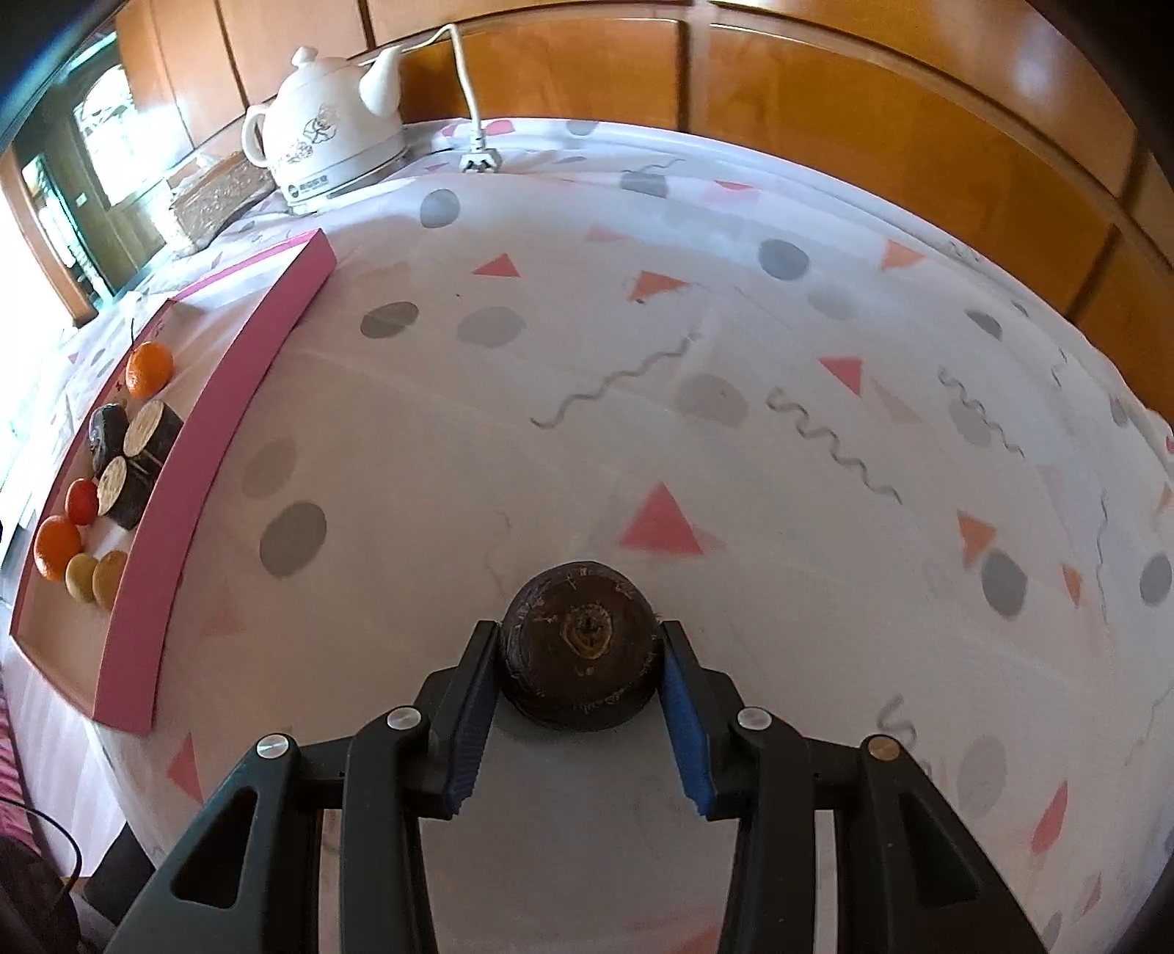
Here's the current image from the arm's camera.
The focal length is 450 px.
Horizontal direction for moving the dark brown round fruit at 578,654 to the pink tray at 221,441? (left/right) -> left
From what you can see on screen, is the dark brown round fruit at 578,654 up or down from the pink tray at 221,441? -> down
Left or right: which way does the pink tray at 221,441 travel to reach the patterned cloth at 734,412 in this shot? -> right
